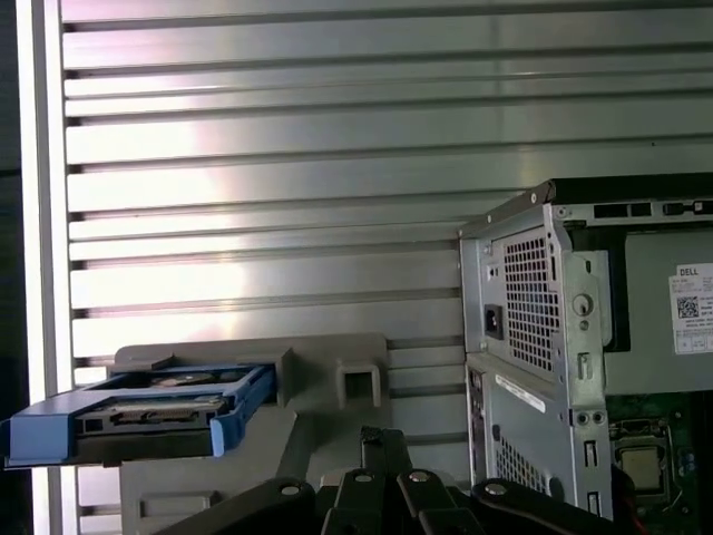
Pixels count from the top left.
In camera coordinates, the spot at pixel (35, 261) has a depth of 35.7 centimetres.
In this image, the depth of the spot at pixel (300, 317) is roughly 36.1 centimetres.
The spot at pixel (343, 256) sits 36.4 centimetres from the camera.
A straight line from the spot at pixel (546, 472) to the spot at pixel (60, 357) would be 36.5 centimetres long.
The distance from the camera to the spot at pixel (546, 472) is 21.6 centimetres.
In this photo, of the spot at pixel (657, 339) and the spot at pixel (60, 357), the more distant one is the spot at pixel (60, 357).
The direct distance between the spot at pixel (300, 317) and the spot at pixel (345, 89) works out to 19.3 centimetres.
